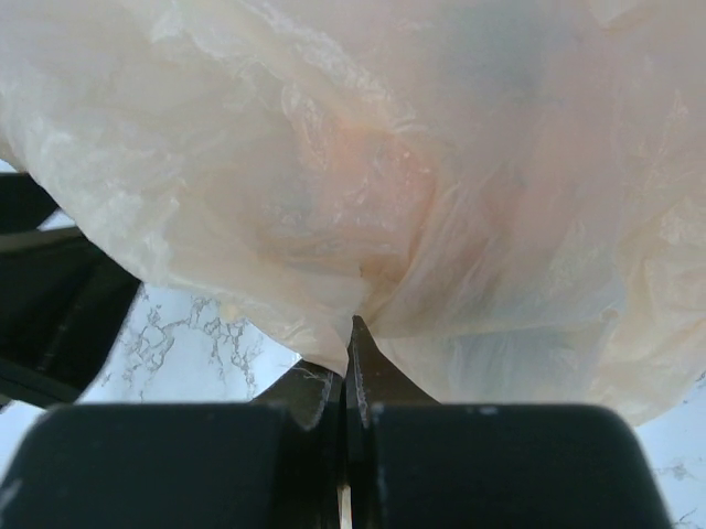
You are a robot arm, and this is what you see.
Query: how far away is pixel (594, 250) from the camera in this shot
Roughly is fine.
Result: 24 centimeters
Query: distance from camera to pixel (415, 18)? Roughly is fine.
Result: 23 centimeters
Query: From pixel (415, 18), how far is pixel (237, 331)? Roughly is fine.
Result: 22 centimeters
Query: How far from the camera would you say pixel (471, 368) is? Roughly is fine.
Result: 24 centimeters
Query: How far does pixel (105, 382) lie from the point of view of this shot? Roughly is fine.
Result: 33 centimeters
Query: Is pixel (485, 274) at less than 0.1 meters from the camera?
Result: no
